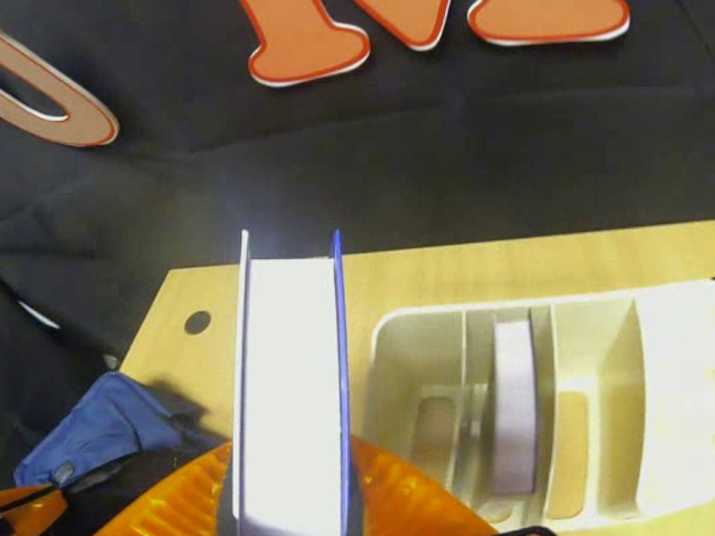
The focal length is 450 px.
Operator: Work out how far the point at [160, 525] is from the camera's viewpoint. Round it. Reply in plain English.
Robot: The camera is separated from the point at [160, 525] by 8 cm.
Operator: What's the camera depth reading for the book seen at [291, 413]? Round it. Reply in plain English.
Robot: The picture puts the book seen at [291, 413] at a depth of 13 cm.
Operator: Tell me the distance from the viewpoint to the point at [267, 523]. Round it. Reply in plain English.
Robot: Relative to the camera, the point at [267, 523] sits at a depth of 10 cm.
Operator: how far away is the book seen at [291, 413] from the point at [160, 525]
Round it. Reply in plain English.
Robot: As the crow flies, the point at [160, 525] to the book seen at [291, 413] is 6 cm.
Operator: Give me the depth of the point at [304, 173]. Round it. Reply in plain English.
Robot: Judging by eye, the point at [304, 173] is 56 cm from the camera.
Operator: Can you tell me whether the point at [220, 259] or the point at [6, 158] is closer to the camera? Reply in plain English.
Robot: Comparing the point at [220, 259] and the point at [6, 158], the smaller distance from the camera belongs to the point at [6, 158].
